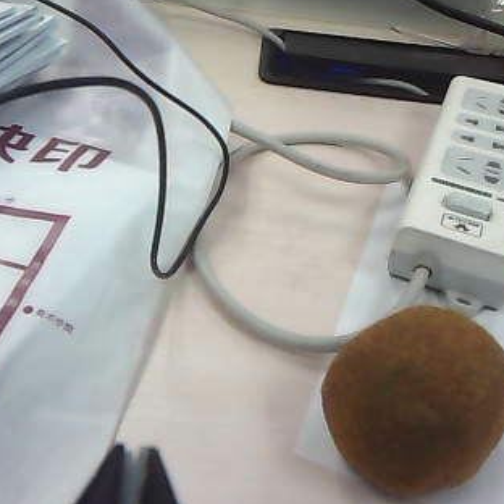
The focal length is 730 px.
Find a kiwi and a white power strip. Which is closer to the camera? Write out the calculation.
Kiwi: at (420, 390), depth ≈ 24.0 cm
White power strip: at (462, 223), depth ≈ 34.3 cm
Depths: 24.0 < 34.3
Closer to the camera: kiwi
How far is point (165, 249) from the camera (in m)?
0.339
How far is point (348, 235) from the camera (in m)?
0.389
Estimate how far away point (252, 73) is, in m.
0.555
